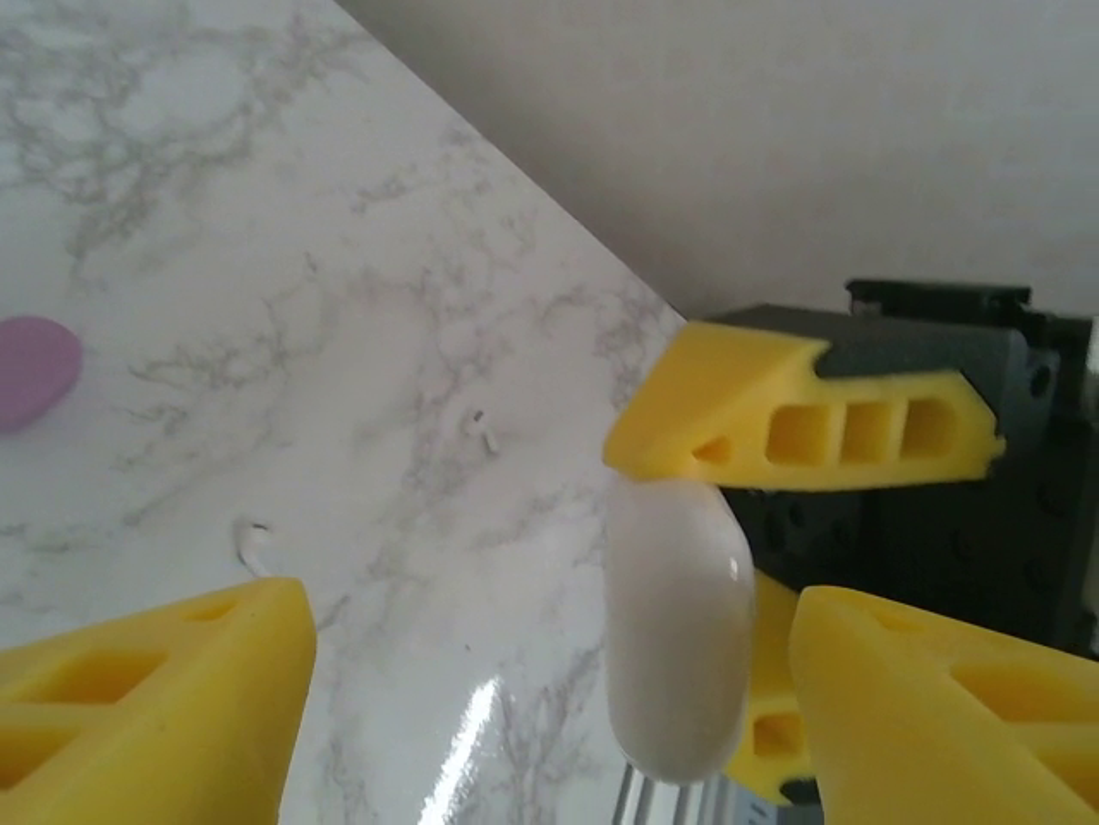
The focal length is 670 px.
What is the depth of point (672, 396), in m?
0.119
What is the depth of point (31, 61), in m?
0.404
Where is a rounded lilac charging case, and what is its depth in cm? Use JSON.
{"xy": [40, 351], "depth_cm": 31.2}
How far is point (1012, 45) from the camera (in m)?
0.521
